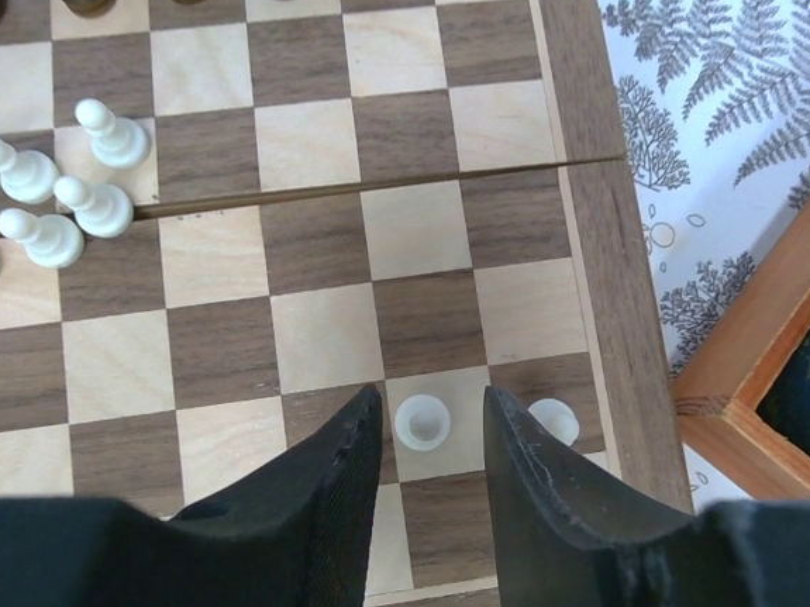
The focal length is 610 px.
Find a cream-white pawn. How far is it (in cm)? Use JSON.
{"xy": [47, 234], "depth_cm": 17.2}
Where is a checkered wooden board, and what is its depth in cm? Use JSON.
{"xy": [350, 86], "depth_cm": 19.2}
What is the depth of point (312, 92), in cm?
19.1
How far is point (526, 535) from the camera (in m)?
0.078
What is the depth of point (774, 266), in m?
0.201
